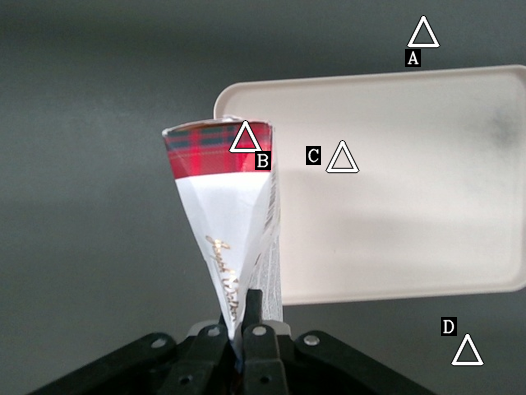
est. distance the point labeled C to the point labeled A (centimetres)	17
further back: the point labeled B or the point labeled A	point labeled A
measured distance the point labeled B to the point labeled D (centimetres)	44
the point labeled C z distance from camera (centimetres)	38
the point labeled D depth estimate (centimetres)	41
